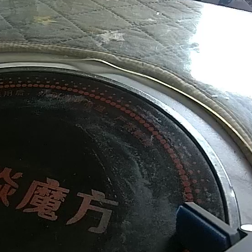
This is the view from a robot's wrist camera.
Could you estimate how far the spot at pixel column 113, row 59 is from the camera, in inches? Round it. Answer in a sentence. The spot at pixel column 113, row 59 appears at a camera distance of 11 in.
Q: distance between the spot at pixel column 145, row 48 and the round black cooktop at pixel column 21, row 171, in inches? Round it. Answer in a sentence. The 3D distance between the spot at pixel column 145, row 48 and the round black cooktop at pixel column 21, row 171 comes to 7 in.
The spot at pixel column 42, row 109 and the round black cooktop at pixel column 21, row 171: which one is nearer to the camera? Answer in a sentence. Comparing the spot at pixel column 42, row 109 and the round black cooktop at pixel column 21, row 171, the smaller distance from the camera belongs to the round black cooktop at pixel column 21, row 171.
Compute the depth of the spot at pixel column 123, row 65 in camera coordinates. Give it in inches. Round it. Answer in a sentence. Along the camera's viewing axis, the spot at pixel column 123, row 65 is 11 in out.
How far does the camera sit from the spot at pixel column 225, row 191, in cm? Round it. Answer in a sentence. The spot at pixel column 225, row 191 lies at roughly 18 cm from the camera.
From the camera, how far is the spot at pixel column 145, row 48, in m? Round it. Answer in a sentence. Looking through the camera, the spot at pixel column 145, row 48 is about 0.29 m away.
